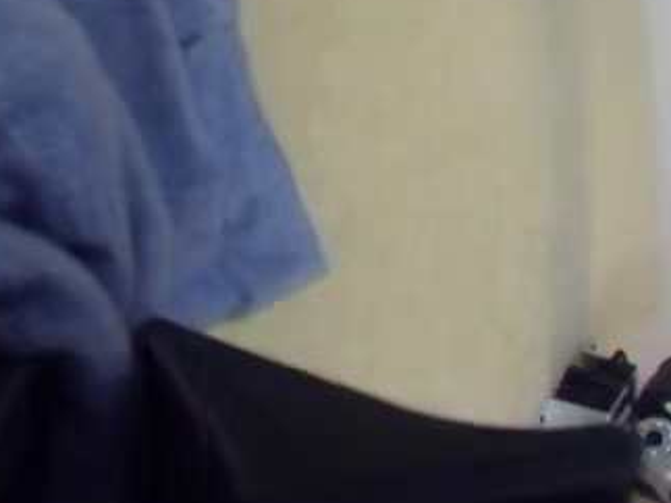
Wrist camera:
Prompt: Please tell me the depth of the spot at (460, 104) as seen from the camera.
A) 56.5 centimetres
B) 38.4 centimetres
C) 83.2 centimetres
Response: B

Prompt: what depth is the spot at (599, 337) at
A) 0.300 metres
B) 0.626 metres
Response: B

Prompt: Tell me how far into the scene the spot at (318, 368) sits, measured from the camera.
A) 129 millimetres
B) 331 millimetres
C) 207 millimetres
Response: B

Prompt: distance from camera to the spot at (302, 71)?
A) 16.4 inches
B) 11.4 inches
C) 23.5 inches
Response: B

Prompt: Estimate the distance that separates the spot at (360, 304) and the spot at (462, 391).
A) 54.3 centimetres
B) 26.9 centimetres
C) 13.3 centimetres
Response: C

